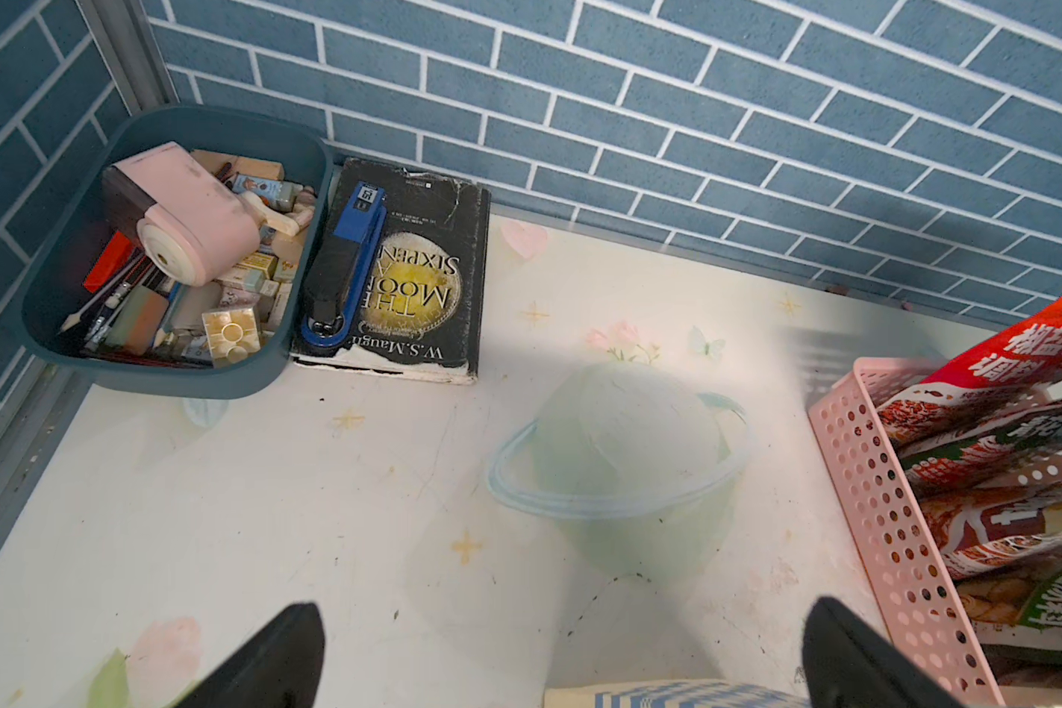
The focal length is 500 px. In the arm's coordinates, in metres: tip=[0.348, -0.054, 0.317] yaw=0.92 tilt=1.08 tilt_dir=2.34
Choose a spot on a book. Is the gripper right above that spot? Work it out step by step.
Book: at (415, 334)
Going straight down, the gripper lands at: (431, 663)
Error right in the picture ≈ -0.048 m
Error up in the picture ≈ 0.225 m
Picture right, in the arm's axes = (cos(yaw), sin(yaw)) = (cos(0.92), sin(0.92)) = (0.606, 0.796)
Picture up, in the arm's axes = (-sin(yaw), cos(yaw)) = (-0.796, 0.606)
Move = error right × picture right + error up × picture up = -0.048 × (0.606, 0.796) + 0.225 × (-0.796, 0.606) = (-0.208, 0.098) m
Goal = tip + move = (0.348, -0.054) + (-0.208, 0.098) = (0.140, 0.044) m
Length of the move = √((-0.208)² + 0.098²) = 0.230 m
Lined up (within 0.02 m)? 0.230 ≥ 0.02, so no
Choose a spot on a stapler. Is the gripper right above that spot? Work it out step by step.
Stapler: at (340, 268)
Going straight down, the gripper lands at: (431, 663)
Error right in the picture ≈ -0.109 m
Error up in the picture ≈ 0.239 m
Picture right, in the arm's axes = (cos(yaw), sin(yaw)) = (cos(0.92), sin(0.92)) = (0.606, 0.796)
Picture up, in the arm's axes = (-sin(yaw), cos(yaw)) = (-0.796, 0.606)
Move = error right × picture right + error up × picture up = -0.109 × (0.606, 0.796) + 0.239 × (-0.796, 0.606) = (-0.256, 0.058) m
Goal = tip + move = (0.348, -0.054) + (-0.256, 0.058) = (0.092, 0.004) m
Length of the move = √((-0.256)² + 0.058²) = 0.262 m
Lined up (within 0.02 m)? 0.262 ≥ 0.02, so no
